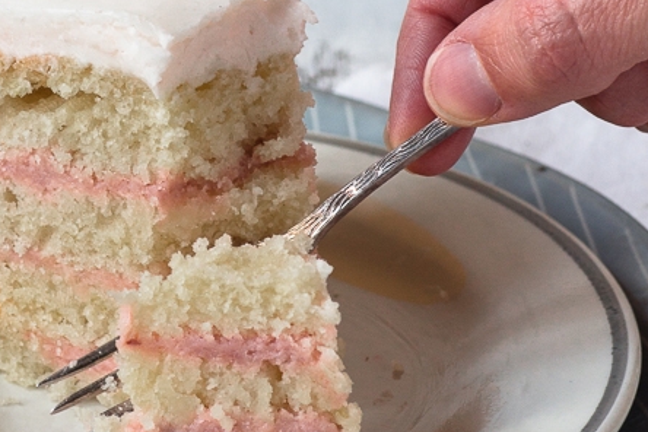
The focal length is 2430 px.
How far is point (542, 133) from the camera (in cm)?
57.8
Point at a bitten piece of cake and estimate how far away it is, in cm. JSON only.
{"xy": [238, 374], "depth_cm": 45.6}
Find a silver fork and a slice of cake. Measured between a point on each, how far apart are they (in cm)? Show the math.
Silver fork: pixel (299, 231), depth ≈ 48.8 cm
Slice of cake: pixel (99, 135), depth ≈ 48.8 cm
Difference in the image plane ≈ 4.5 cm
Depth difference = 48.8 - 48.8 = 0.0 cm
Straight-line distance = √(difference in the image plane² + depth difference²) = √(4.5² + 0.0²) = 4.5 cm
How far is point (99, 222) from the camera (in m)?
0.499
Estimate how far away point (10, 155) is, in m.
0.499
